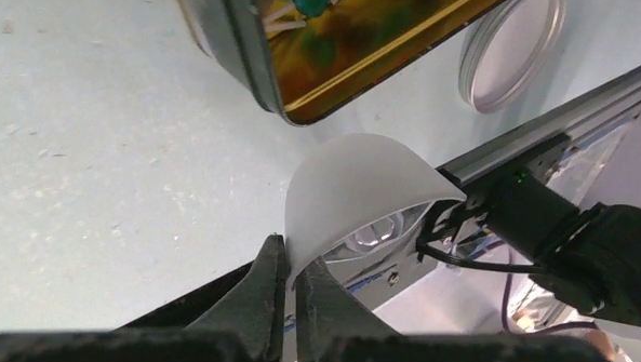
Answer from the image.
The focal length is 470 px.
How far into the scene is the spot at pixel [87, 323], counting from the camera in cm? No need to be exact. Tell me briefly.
Looks like 22 centimetres.
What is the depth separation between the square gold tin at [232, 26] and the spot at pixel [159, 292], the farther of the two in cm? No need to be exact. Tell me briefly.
12 centimetres.
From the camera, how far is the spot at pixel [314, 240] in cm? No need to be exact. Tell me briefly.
11 centimetres or so.
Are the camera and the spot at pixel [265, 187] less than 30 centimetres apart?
yep
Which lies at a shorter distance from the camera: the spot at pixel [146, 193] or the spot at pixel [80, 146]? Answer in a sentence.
The spot at pixel [80, 146] sits closer.
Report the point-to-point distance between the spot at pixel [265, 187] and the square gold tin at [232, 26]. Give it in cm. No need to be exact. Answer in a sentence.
That's roughly 13 centimetres.
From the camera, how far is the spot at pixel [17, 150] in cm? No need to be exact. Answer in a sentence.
It's roughly 15 centimetres from the lens.
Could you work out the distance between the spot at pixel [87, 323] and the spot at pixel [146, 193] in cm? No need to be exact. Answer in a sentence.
It's about 8 centimetres.
